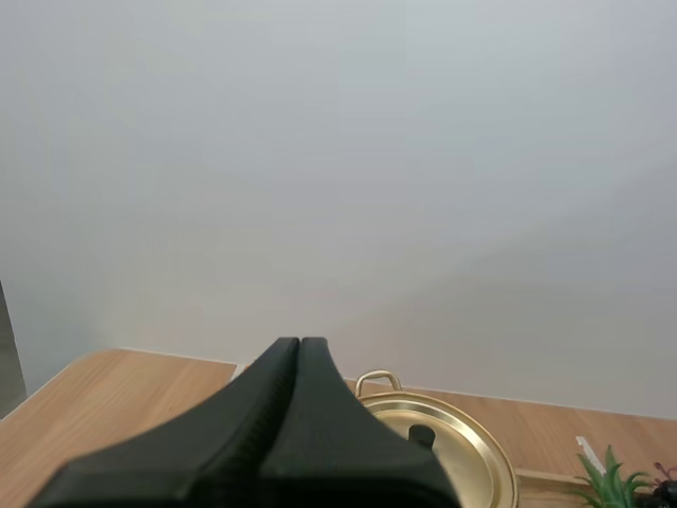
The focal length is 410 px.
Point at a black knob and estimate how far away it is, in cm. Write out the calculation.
Position in the image: (421, 434)
Edges: (409, 431), (434, 439)
Apparent size = √((434 - 409)² + (439 - 431)²) = 26 px
Real size ≈ 2.1 cm
Distance = focal length × real size / apparent size = 410 × 2.1 / 26 = 33.1 cm
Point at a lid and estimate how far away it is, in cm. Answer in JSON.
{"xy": [476, 465], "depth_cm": 36.2}
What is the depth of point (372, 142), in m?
0.461
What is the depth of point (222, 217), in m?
0.504
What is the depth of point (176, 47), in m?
0.438
